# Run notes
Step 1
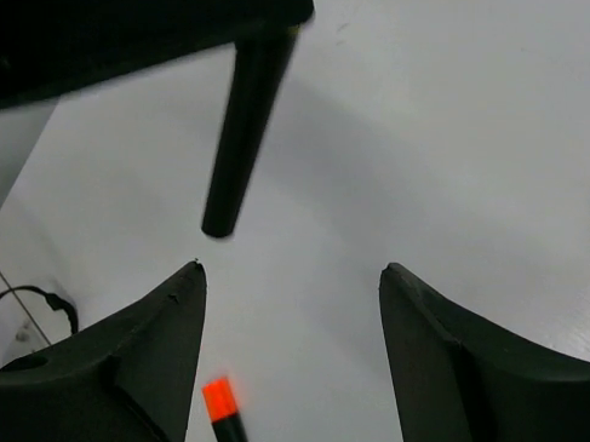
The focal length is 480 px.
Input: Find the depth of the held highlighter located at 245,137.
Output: ~16.0 centimetres
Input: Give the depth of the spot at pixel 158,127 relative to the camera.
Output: ~55.2 centimetres
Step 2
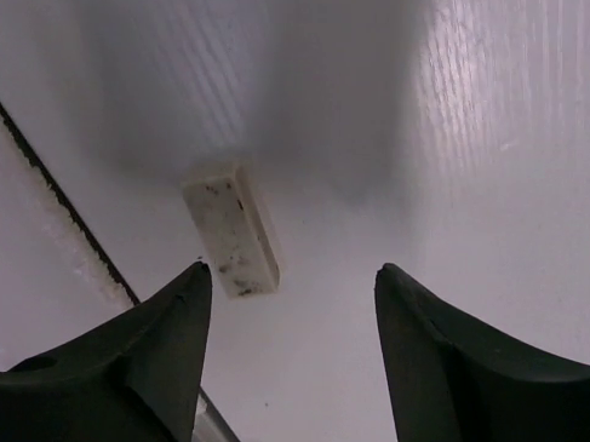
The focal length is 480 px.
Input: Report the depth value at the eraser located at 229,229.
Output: ~17.2 centimetres
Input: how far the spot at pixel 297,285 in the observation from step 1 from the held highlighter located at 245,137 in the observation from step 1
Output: ~28.9 centimetres
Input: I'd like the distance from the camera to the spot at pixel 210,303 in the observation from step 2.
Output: ~14.7 centimetres
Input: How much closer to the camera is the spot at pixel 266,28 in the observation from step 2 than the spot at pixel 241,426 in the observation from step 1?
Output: 29.9 centimetres
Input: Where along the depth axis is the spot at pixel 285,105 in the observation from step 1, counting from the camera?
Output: ~47.3 centimetres
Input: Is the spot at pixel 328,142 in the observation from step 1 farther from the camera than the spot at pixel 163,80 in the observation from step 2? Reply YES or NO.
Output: YES
